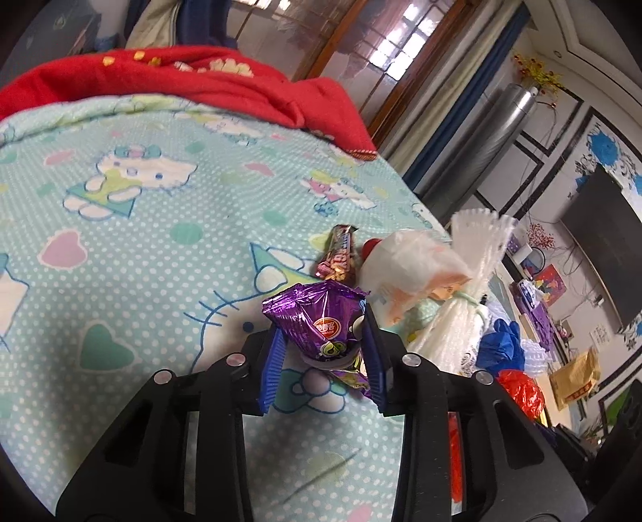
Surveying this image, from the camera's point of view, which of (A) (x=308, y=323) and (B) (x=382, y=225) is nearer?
(A) (x=308, y=323)

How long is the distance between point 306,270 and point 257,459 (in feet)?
0.429

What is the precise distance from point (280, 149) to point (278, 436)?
327mm

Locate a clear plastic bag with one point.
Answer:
(409, 265)

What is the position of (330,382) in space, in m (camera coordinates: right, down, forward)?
(0.005, 0.071, 0.127)

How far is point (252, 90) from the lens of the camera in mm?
335

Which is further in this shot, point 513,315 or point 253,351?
point 513,315

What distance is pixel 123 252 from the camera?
0.375 ft

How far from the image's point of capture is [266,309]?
10.4 centimetres

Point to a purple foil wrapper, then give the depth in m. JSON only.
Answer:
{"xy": [317, 317], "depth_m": 0.110}

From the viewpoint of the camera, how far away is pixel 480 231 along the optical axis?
170mm

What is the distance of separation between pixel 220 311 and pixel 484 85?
8.120 feet

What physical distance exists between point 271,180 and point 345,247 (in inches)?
4.36

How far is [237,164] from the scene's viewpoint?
0.239m

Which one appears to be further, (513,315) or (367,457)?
(513,315)

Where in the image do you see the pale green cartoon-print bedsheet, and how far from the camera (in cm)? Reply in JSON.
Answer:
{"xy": [141, 241], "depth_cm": 12.6}

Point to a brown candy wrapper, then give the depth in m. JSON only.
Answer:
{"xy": [339, 253], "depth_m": 0.198}

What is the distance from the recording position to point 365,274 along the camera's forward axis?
179 millimetres

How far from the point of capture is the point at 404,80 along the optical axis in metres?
1.613

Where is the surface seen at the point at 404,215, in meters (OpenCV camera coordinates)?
(0.135, -0.066, 0.380)

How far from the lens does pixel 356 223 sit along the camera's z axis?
0.271 m
